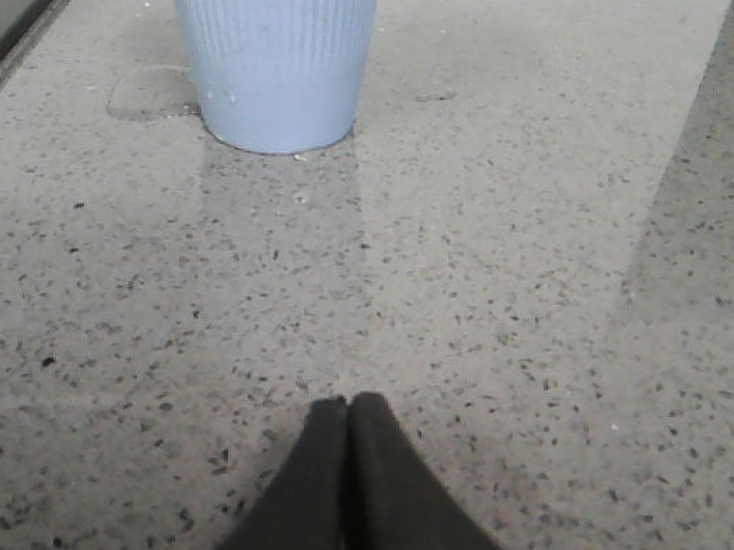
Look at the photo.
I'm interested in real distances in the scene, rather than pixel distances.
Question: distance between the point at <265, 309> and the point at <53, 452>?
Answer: 59 mm

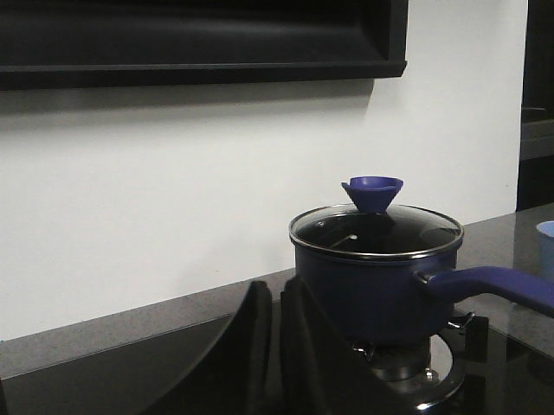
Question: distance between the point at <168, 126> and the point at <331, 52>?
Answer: 258 mm

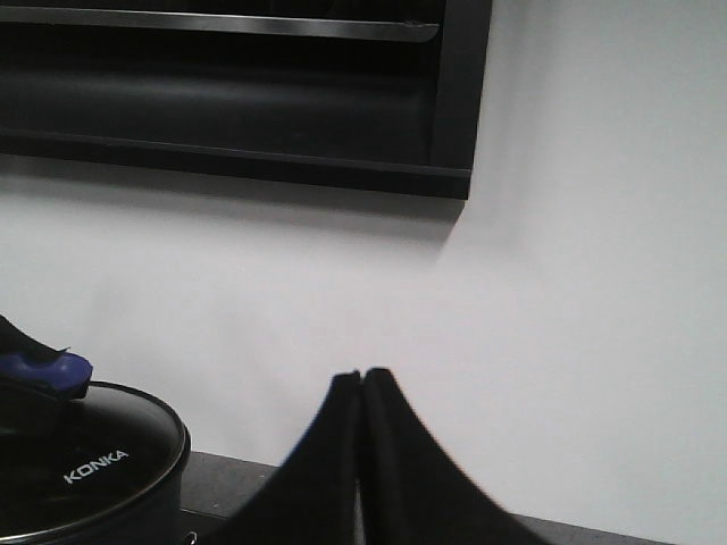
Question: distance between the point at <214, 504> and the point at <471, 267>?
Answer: 325 mm

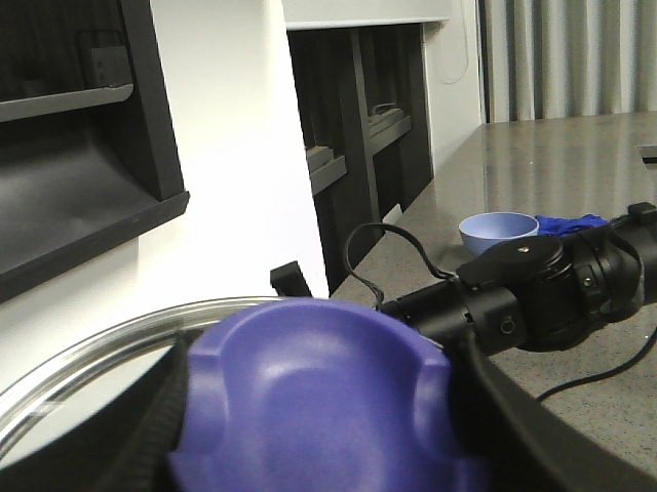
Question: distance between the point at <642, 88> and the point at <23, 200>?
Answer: 2545 mm

